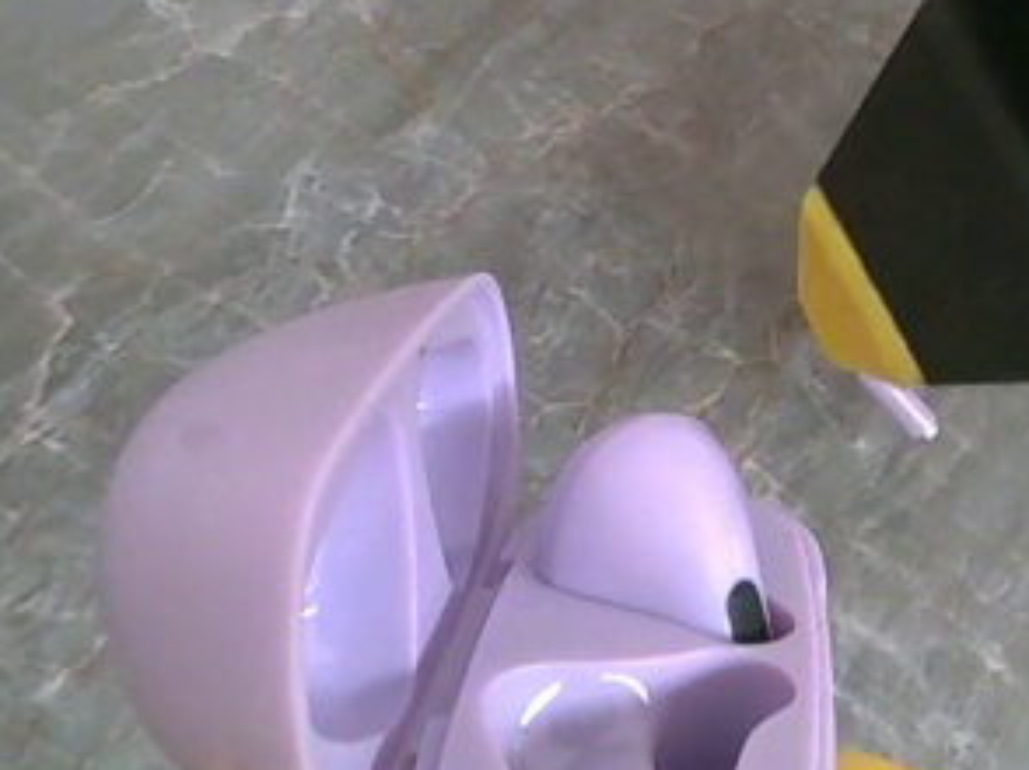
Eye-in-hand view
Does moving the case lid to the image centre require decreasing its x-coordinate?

no

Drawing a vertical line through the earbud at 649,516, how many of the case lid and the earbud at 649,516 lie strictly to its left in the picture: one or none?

one

